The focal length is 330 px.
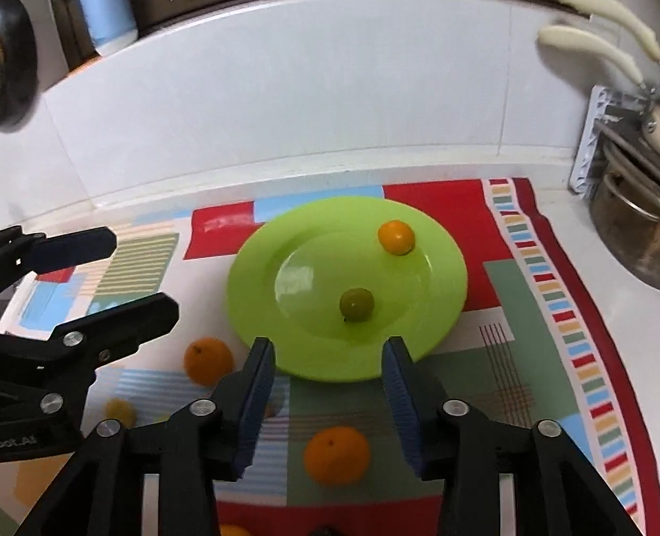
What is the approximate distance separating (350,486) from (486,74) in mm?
409

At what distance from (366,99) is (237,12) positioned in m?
0.169

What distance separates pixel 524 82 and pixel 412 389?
0.382 metres

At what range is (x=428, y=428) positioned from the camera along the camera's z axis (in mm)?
74

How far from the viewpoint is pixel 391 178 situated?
14.71 inches

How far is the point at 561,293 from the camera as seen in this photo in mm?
263

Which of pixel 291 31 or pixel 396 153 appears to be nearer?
pixel 291 31

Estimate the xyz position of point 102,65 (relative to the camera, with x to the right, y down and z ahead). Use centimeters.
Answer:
(-26.7, -23.5, 25.9)

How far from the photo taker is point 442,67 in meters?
0.289

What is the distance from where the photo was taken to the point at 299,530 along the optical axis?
0.162m

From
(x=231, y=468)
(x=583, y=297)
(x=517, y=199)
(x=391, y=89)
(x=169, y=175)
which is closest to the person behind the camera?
(x=231, y=468)

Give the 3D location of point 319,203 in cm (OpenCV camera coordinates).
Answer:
(-1.1, -7.2, 36.5)

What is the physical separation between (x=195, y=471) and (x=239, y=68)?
35.1cm

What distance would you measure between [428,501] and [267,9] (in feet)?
1.418

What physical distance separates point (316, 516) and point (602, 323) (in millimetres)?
296

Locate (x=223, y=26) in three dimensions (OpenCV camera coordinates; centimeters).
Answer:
(-10.8, -24.4, 25.3)

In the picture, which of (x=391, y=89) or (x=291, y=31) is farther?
(x=391, y=89)

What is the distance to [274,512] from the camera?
0.172 metres

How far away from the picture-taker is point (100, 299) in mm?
326

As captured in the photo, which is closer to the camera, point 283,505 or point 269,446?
point 283,505

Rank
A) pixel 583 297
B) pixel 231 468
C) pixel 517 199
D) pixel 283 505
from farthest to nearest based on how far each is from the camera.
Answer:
pixel 517 199 → pixel 583 297 → pixel 283 505 → pixel 231 468

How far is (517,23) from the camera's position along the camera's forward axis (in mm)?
239

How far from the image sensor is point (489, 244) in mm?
320
